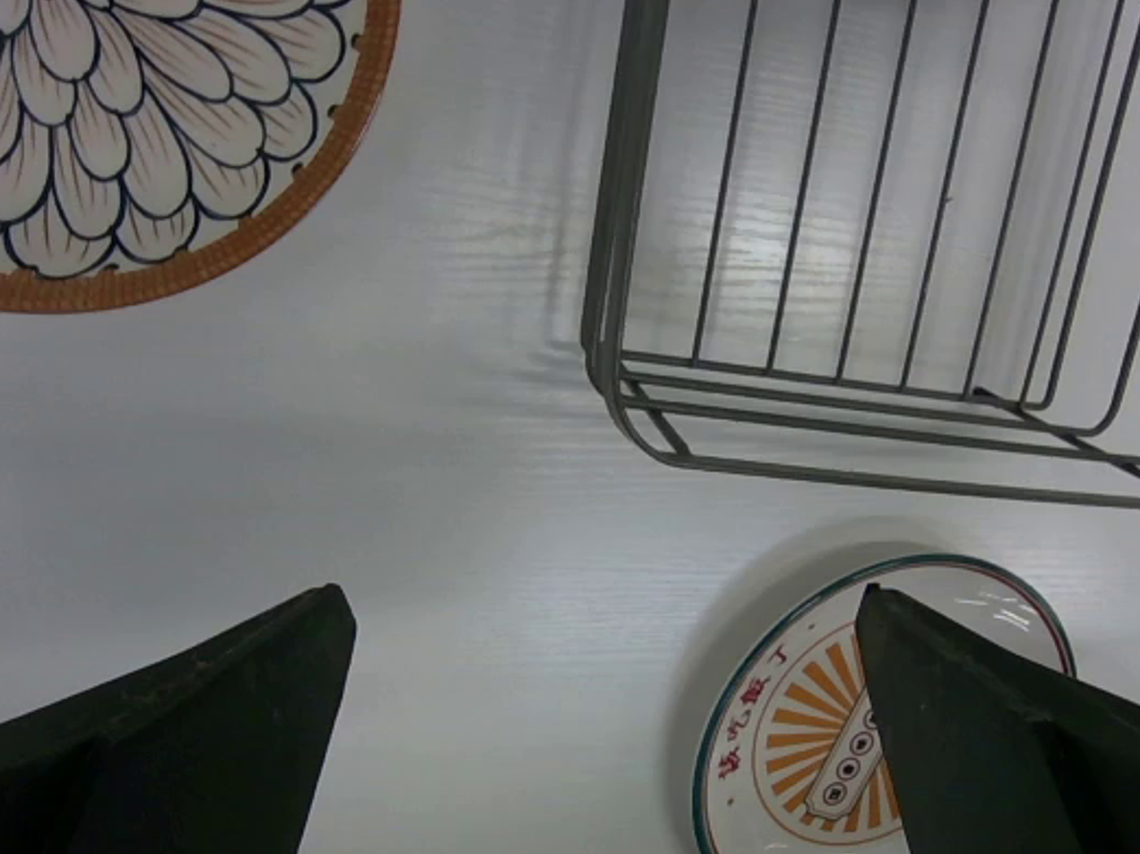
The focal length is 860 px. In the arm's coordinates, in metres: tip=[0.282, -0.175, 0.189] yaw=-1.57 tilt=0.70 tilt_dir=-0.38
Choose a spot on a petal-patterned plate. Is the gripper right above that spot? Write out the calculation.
Petal-patterned plate: pixel (138, 127)
Spot straight below the gripper: (469, 444)
Offset right in the image ≈ -0.097 m
Offset up in the image ≈ 0.105 m
Image right, in the arm's axes = (cos(yaw), sin(yaw)) = (cos(-1.57), sin(-1.57)) = (0.001, -1.000)
Image up, in the arm's axes = (-sin(yaw), cos(yaw)) = (1.000, 0.001)
Move = offset right × image right + offset up × image up = -0.097 × (0.001, -1.000) + 0.105 × (1.000, 0.001) = (0.105, 0.097) m
Goal = tip + move = (0.282, -0.175) + (0.105, 0.097) = (0.387, -0.078) m
Distance to move = √(0.105² + 0.097²) = 0.143 m
Lined up (within 0.02 m)? 0.143 ≥ 0.02, so no
